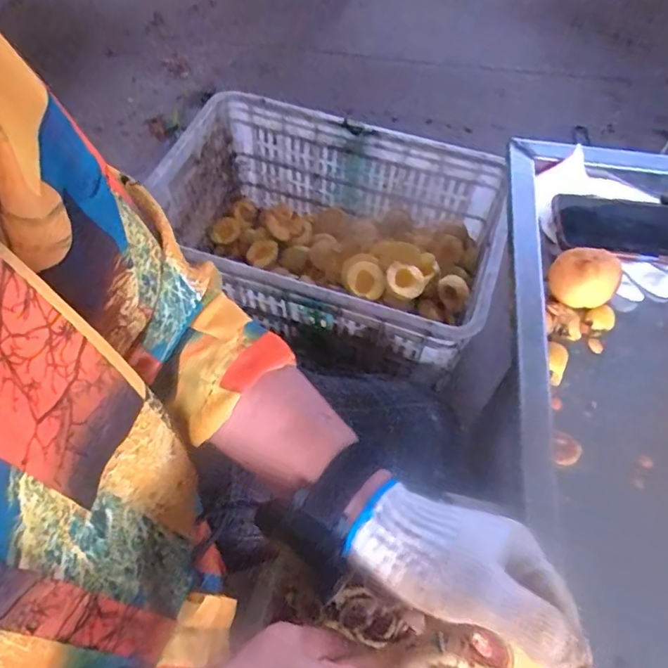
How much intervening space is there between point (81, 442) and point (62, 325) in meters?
0.061

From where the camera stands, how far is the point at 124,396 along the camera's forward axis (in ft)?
0.843

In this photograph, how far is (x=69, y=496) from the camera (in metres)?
0.241

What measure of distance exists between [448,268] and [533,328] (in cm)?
44.7

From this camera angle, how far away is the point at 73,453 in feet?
0.786

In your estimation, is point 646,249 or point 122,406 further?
point 646,249

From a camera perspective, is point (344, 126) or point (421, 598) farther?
point (344, 126)

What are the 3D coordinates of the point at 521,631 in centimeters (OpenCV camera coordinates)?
(8.3, 13.2, 23.4)

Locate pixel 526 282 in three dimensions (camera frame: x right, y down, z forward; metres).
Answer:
(0.169, -0.045, 0.463)

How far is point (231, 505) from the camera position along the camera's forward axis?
1.346ft

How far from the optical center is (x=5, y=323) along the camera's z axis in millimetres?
197

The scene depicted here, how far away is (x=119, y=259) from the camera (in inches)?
10.61

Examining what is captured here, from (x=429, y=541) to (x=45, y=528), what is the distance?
0.178 m

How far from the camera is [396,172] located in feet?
3.040

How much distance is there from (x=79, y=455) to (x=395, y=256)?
2.060 ft

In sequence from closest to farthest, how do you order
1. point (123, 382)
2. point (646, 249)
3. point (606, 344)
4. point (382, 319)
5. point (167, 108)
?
1. point (123, 382)
2. point (606, 344)
3. point (646, 249)
4. point (382, 319)
5. point (167, 108)

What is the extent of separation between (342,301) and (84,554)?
47.4 cm

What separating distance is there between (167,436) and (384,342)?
491mm

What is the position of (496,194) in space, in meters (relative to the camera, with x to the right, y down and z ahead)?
(0.274, -0.236, 0.888)

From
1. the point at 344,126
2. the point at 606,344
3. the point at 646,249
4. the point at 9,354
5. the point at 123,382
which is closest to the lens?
the point at 9,354

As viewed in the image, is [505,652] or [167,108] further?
[167,108]

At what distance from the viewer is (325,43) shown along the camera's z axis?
5.648 ft

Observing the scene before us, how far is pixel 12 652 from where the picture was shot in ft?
0.701
